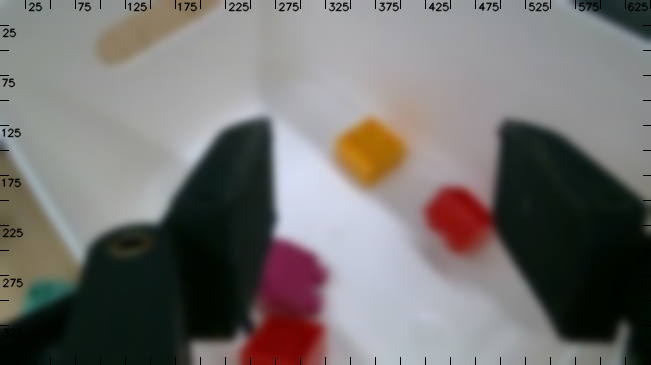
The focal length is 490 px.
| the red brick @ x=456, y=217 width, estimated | 37 mm |
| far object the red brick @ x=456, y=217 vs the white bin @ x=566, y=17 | the red brick |
